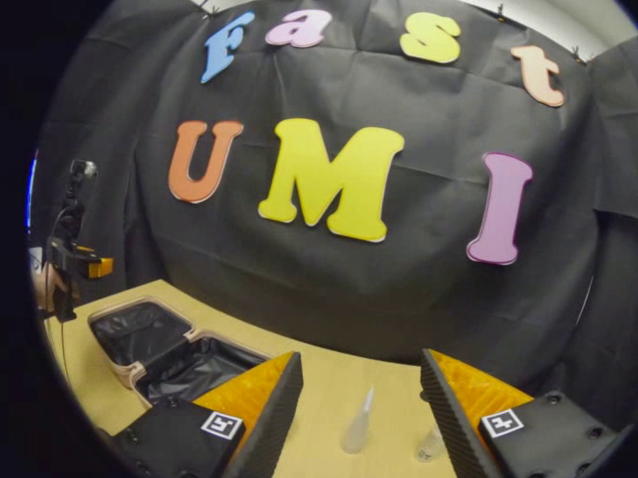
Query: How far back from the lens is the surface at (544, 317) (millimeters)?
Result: 621 mm
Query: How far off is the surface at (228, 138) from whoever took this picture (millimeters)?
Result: 883 mm
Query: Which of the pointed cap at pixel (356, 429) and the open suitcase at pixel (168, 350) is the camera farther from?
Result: the open suitcase
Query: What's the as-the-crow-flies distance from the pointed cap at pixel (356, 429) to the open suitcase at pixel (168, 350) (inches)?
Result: 17.9 in
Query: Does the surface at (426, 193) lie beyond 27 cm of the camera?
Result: yes
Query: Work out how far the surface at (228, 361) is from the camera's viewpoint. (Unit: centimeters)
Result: 62.2 cm
